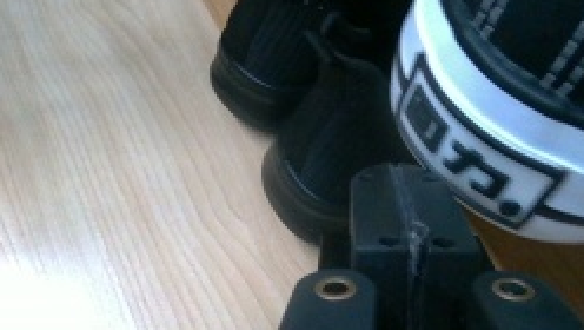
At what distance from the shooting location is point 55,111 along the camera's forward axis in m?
0.354

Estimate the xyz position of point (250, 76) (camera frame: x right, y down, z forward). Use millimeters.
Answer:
(-23, -52, 307)

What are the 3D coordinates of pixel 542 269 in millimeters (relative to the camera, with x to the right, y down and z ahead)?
(156, 65, 301)

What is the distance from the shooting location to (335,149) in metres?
0.249

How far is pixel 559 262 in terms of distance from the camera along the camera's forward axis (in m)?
0.305

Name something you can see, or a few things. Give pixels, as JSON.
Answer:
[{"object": "black boots", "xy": [316, 81]}]

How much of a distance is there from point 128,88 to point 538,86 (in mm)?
317

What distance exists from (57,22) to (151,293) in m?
0.230

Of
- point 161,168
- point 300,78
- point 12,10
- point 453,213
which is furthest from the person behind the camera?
point 12,10

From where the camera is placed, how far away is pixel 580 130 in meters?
0.094

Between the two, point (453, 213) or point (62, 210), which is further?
point (62, 210)

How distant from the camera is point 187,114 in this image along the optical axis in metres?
0.358

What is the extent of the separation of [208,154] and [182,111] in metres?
0.040

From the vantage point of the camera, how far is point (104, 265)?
0.968 feet

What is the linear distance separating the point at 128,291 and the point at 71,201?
0.227ft

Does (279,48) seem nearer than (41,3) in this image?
Yes

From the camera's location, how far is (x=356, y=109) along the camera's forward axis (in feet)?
0.759

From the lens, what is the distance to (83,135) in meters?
0.344
